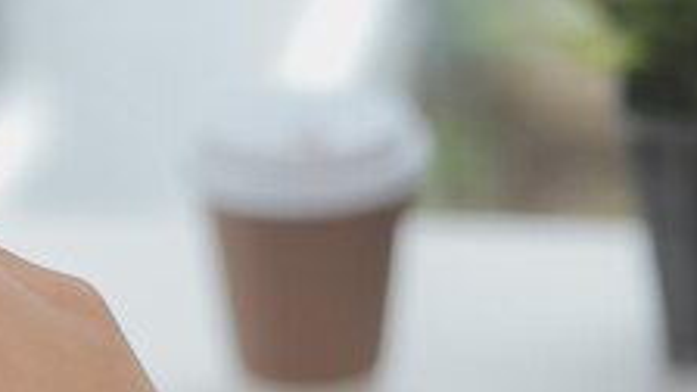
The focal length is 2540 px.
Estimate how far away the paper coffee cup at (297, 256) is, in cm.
126.1
